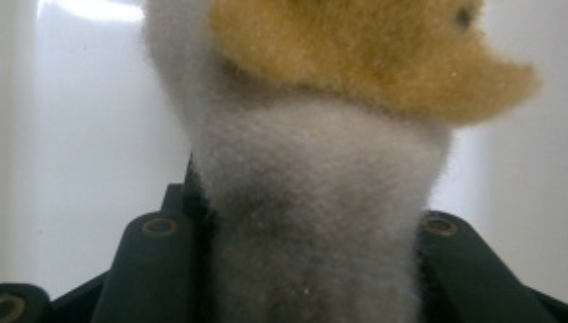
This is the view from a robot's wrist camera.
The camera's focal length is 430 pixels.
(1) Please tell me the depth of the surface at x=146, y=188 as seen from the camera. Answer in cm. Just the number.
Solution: 15.4
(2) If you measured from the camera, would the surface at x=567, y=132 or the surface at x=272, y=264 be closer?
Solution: surface at x=272, y=264
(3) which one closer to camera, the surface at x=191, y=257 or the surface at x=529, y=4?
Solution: surface at x=191, y=257
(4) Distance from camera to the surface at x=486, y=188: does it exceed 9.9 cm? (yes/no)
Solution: yes
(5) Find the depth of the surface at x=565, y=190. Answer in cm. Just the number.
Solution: 20.4
